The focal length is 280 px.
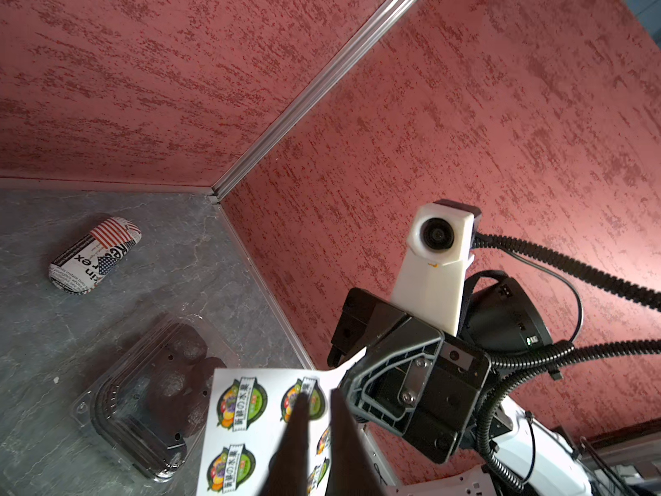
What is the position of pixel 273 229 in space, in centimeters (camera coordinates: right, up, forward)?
(-17.5, 5.3, 84.1)

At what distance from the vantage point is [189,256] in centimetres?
61.8

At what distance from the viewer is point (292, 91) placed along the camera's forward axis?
693 mm

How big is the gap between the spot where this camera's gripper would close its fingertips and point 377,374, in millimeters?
56

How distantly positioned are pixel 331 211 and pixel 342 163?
123 mm

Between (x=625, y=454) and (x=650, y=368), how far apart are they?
0.18 metres

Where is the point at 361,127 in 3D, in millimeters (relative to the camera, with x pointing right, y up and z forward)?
(77, 287, 713)

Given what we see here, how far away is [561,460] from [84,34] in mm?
731

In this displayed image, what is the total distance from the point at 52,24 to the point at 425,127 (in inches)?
25.62

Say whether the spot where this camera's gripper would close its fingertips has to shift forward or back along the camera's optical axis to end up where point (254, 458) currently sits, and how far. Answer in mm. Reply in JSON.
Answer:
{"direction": "back", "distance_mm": 30}

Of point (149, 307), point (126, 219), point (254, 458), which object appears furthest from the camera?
point (126, 219)

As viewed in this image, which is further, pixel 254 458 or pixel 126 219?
pixel 126 219

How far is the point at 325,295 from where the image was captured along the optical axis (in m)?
0.82

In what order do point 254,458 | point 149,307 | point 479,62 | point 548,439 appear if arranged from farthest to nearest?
point 479,62 → point 149,307 → point 548,439 → point 254,458

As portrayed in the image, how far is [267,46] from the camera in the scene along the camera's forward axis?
517 mm

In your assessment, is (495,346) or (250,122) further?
(250,122)

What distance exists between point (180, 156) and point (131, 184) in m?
0.12

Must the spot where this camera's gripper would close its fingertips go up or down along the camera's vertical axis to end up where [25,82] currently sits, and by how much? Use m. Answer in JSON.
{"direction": "up", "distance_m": 0.242}

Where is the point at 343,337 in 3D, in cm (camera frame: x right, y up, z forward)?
(1.0, -6.6, 21.9)

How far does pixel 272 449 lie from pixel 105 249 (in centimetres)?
51.1

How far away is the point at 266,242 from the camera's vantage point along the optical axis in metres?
0.86

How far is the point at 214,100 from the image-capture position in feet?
1.79

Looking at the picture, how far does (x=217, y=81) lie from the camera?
0.51 metres

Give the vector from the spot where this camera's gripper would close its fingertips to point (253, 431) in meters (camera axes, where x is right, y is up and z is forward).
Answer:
(-0.027, -0.018, 0.015)

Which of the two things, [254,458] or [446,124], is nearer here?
[254,458]

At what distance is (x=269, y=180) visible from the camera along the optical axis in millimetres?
821

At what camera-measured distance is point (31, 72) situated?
323 millimetres
